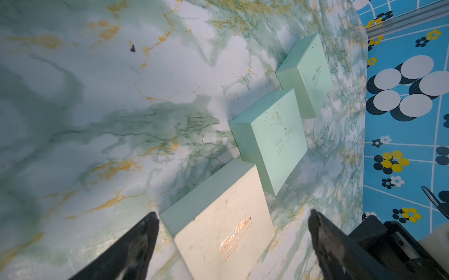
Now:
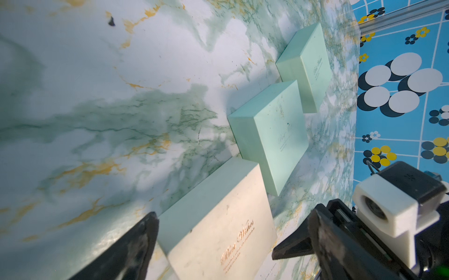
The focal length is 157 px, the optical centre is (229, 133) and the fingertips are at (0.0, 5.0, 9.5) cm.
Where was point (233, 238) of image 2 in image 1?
[231, 230]
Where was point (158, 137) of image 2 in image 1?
[168, 141]
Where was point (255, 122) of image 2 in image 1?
[252, 127]
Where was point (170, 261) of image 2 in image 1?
[176, 243]
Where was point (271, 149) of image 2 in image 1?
[268, 152]
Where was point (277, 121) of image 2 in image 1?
[274, 126]
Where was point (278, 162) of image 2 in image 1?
[275, 164]
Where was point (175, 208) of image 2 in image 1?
[182, 202]
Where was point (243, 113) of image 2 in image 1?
[242, 119]
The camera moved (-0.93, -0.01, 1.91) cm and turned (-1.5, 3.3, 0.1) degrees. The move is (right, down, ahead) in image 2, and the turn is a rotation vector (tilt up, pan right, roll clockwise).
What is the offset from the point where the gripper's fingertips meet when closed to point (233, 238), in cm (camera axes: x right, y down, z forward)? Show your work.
Match in image 1: (231, 230)
Lens distortion: small
Corrected for the turn = (231, 230) rotated by (1.5, -3.3, -0.1) degrees = (222, 224)
Shift in y = 224 - 238 = -14 px
Pixels from centre = 224 - 133 = 91 px
Depth = (focal length * move down - pixels from centre * move ahead) / shift = (157 * (-0.01) - 91 * 1.91) / (-14) = (-1.57 - 173.81) / (-14) = -175.38 / (-14) = 12.5 cm
Right of the camera ≈ 0.3 cm
Down from the camera ≈ 7.8 cm
Offset = (right, down, depth) - fingertips = (0.3, 7.8, 12.5) - (0.0, 5.0, 9.5) = (0.3, 2.8, 3.0) cm
If I closed now, would that point be between the fingertips? no
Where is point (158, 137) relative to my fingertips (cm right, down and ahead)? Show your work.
Match in image 1: (168, 141)
Lens distortion: small
Corrected for the turn = (168, 141) rotated by (1.5, -3.3, -0.1) degrees = (157, 137)
Shift in x = 157 - 158 = -1 px, too small to triangulate
Depth by eye ≈ 11.8 cm
Right of the camera = (x - centre x) * depth / focal length = (158 - 229) * 11.8 / 157 = -5.3 cm
Down from the camera = (y - centre y) * depth / focal length = (137 - 133) * 11.8 / 157 = 0.3 cm
Offset = (right, down, depth) - fingertips = (-5.3, 0.3, 11.8) - (0.0, 5.0, 9.5) = (-5.3, -4.7, 2.3) cm
If I closed now, would that point be between the fingertips? no
